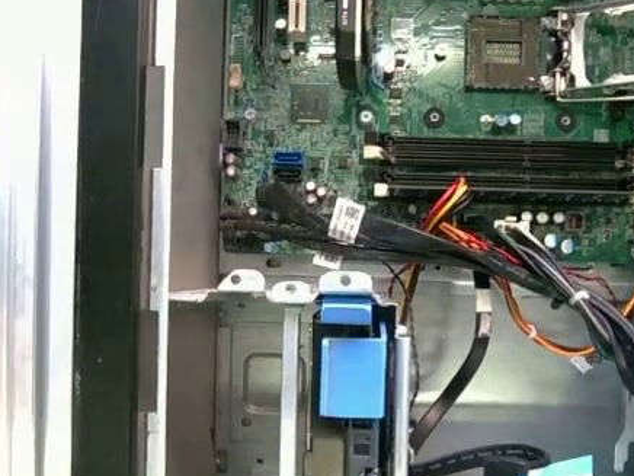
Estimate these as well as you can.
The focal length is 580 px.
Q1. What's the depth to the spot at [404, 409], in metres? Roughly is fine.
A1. 0.19 metres

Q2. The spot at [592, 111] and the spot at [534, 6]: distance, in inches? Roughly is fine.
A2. 3 inches

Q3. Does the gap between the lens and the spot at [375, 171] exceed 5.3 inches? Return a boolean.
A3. true

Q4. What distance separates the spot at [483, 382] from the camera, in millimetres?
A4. 334 millimetres

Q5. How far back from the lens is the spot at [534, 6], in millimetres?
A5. 330 millimetres

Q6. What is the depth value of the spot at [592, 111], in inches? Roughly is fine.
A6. 13 inches

